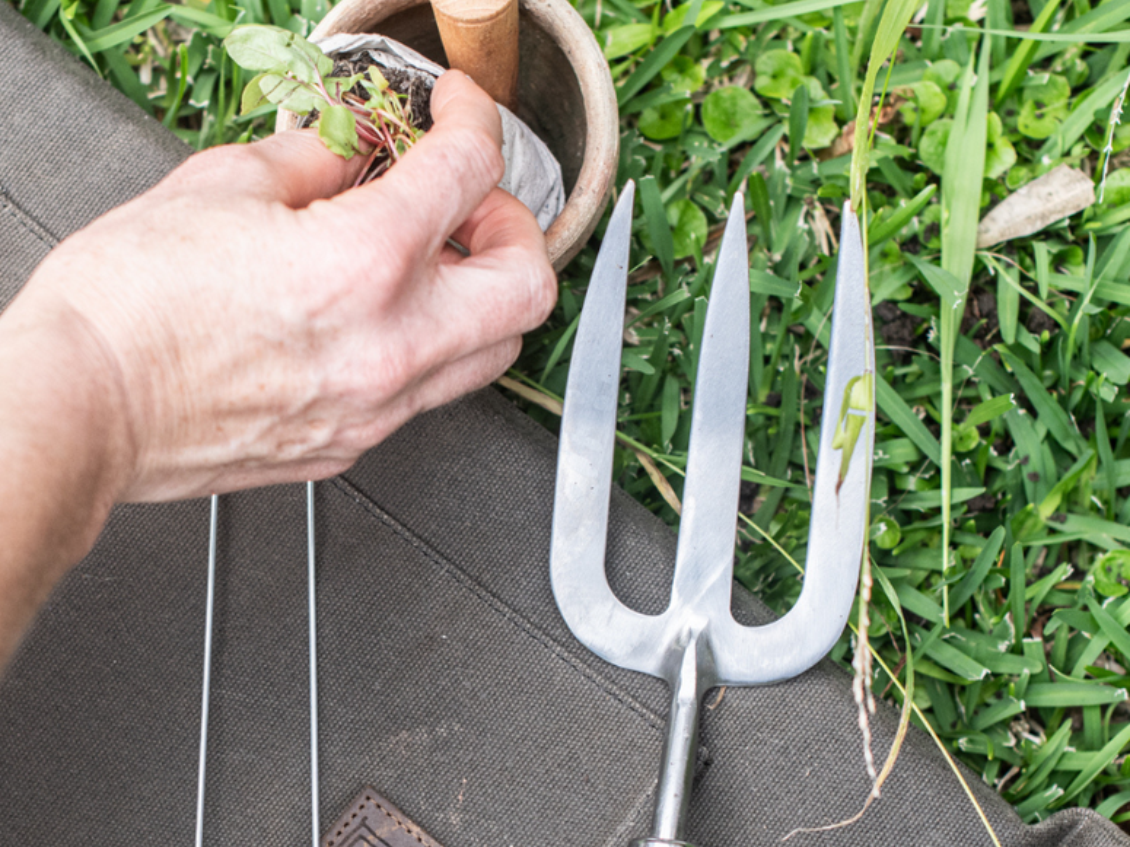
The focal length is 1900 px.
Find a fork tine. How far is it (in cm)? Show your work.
Pixel: (825, 502)
Opposite edges: (782, 677), (852, 213)
Size in pixels = √((852 - 782)² + (677 - 213)²) = 469 px
Actual size ≈ 12.3 cm
Depth = focal length · actual size / size in pixels = 1900 · 12.3 / 469 = 49.8 cm
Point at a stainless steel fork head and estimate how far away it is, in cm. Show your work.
Pixel: (710, 481)
Opposite edges: (702, 691), (737, 197)
Size in pixels = √((737 - 702)² + (691 - 197)²) = 495 px
Actual size ≈ 13.0 cm
Depth = focal length · actual size / size in pixels = 1900 · 13.0 / 495 = 49.9 cm
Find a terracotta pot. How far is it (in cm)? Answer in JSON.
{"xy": [541, 85], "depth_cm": 54.1}
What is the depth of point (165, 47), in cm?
60.5
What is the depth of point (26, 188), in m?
0.52
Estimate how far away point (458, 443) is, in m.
0.51
